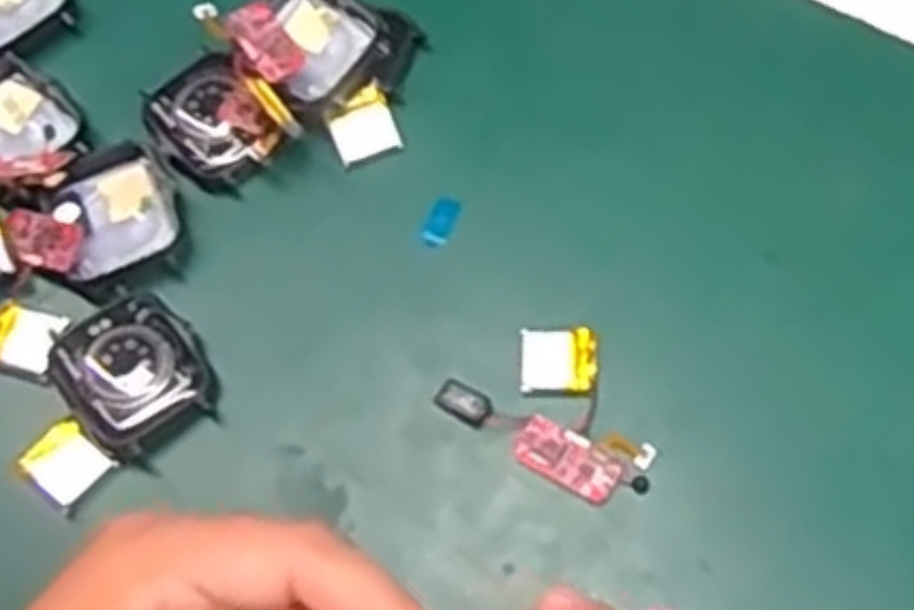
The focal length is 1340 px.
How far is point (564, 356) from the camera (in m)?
0.386
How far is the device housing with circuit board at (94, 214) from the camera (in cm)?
41.2
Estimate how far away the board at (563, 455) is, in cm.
37.6
